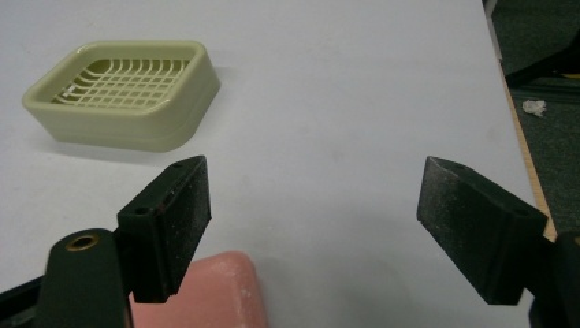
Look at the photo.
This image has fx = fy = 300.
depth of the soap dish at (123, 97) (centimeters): 22
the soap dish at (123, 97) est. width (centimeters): 13
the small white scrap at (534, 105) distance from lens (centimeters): 97
